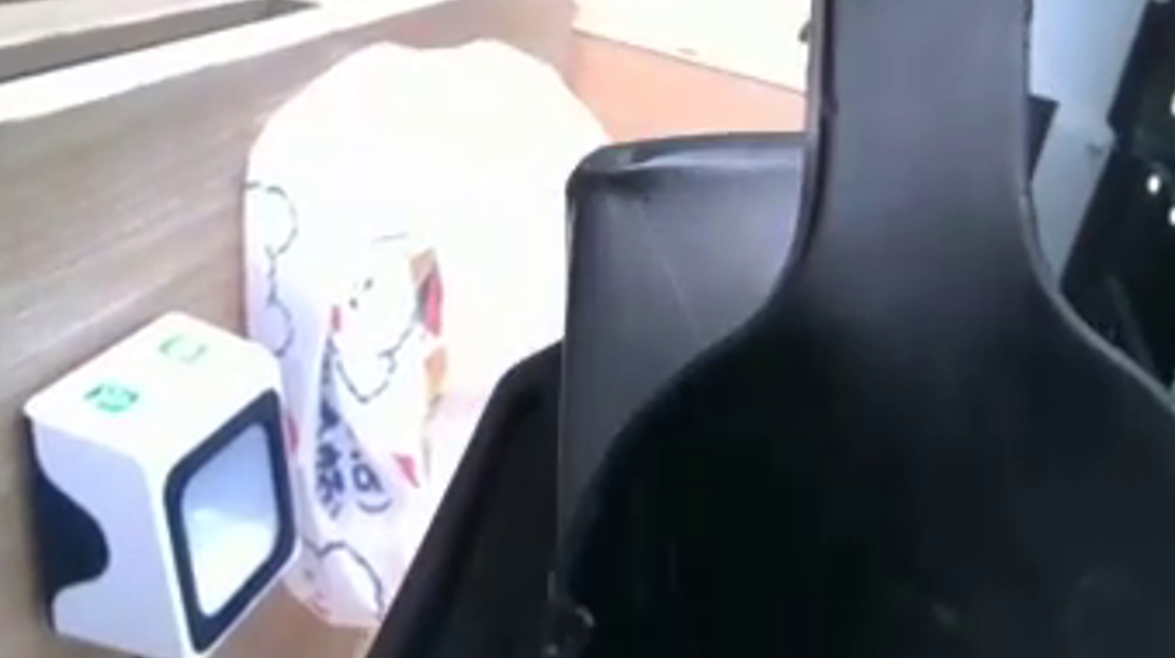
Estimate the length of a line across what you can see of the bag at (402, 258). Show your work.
Actual size ≈ 30.3 cm
Opposite edges: (325, 621), (447, 49)
Apparent size = √((447 − 325)² + (621 − 49)²) = 585 px
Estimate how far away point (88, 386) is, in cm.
42.2
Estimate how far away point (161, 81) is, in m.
0.430
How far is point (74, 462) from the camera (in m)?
0.408
